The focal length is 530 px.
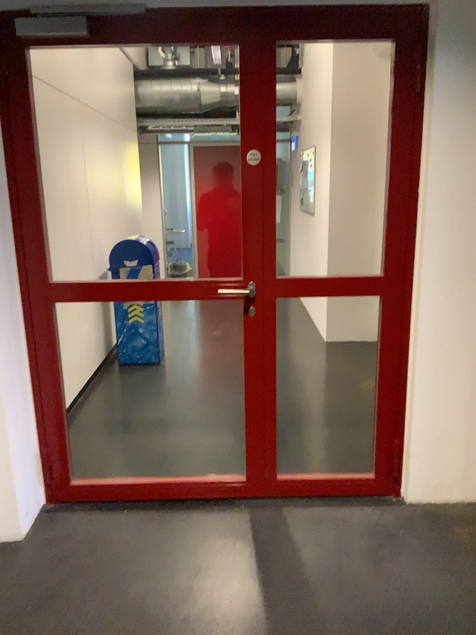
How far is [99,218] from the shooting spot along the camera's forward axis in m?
4.51

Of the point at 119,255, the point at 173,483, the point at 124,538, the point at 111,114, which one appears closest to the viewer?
the point at 124,538

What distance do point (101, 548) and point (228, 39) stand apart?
7.09ft

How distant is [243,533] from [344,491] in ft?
1.88

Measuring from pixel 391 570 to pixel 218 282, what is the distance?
1390 mm

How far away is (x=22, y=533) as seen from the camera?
7.73 ft

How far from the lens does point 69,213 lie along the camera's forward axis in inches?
143

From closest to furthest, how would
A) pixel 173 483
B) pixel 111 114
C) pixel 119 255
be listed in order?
pixel 173 483 < pixel 119 255 < pixel 111 114

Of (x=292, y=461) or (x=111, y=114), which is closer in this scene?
(x=292, y=461)

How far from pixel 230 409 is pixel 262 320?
1485 mm

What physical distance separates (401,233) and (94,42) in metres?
1.49

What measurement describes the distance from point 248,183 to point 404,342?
1001mm

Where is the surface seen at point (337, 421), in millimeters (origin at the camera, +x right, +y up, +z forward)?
(639, -690, 3445)

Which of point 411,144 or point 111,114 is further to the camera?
point 111,114

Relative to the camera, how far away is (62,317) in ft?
11.6

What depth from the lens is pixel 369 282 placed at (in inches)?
95.4

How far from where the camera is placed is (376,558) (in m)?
2.16

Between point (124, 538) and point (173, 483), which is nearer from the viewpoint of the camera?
point (124, 538)

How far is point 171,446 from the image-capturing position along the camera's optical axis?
3166 millimetres

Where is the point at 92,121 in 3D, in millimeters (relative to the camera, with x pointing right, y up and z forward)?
(-1189, 1567, 4277)

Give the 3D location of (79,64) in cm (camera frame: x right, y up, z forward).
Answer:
(-121, 190, 400)

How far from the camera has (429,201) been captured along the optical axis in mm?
2234

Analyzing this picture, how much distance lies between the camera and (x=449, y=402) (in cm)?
245
